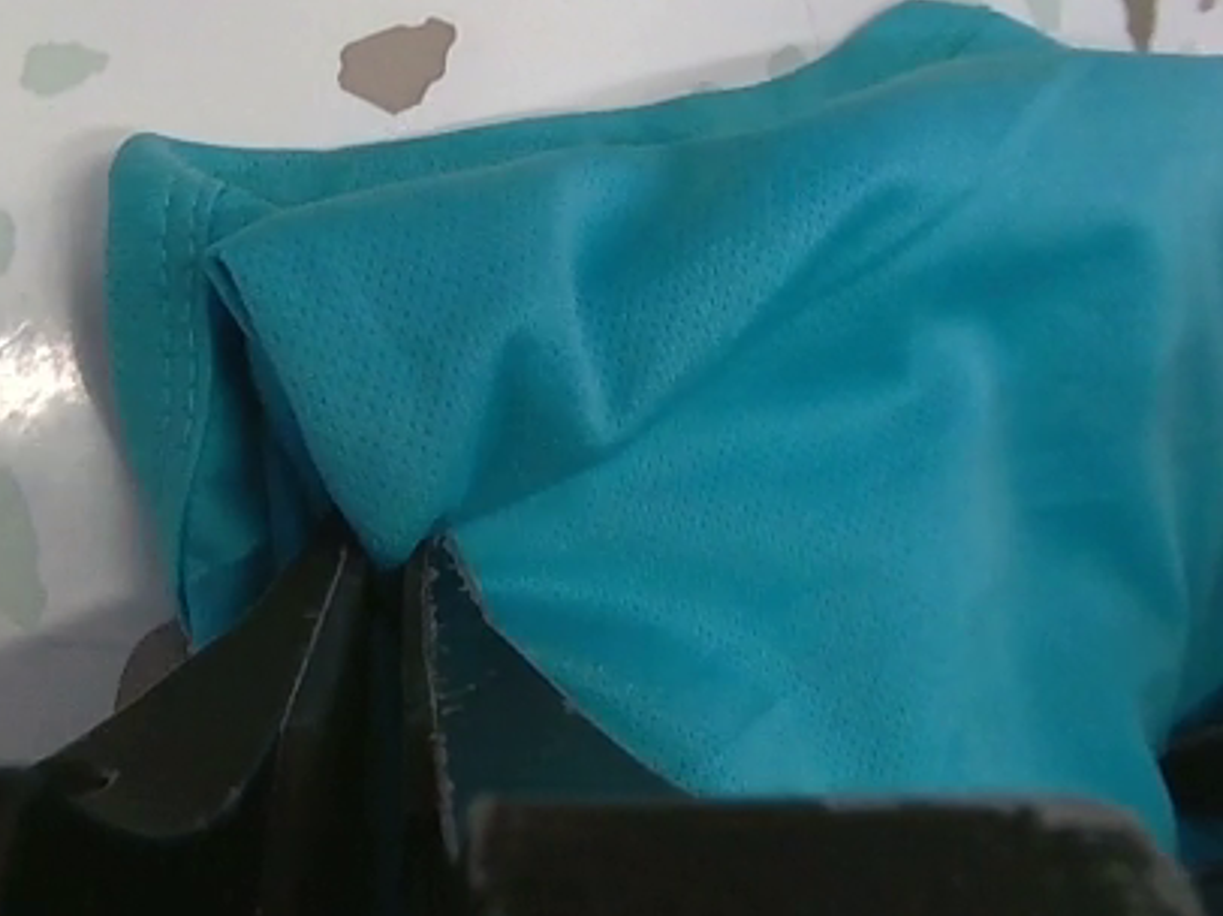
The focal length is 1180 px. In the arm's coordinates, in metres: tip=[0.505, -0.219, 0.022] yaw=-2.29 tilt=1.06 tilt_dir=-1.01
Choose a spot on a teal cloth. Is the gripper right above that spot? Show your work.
Teal cloth: pixel (887, 414)
Spot straight below the gripper: (357, 549)
Gap right in the image ≈ 0.078 m
Gap up in the image ≈ 0.019 m
Image right, in the arm's axes = (cos(yaw), sin(yaw)) = (cos(-2.29), sin(-2.29)) = (-0.659, -0.752)
Image up, in the arm's axes = (-sin(yaw), cos(yaw)) = (0.752, -0.659)
Move = gap right · image right + gap up · image up = 0.078 · (-0.659, -0.752) + 0.019 · (0.752, -0.659) = (-0.037, -0.071) m
New position = tip + move = (0.505, -0.219) + (-0.037, -0.071) = (0.468, -0.290) m
Length of the move = √((-0.037)² + (-0.071)²) = 0.080 m
Lined up (within 0.02 m)? 0.080 ≥ 0.02, so no
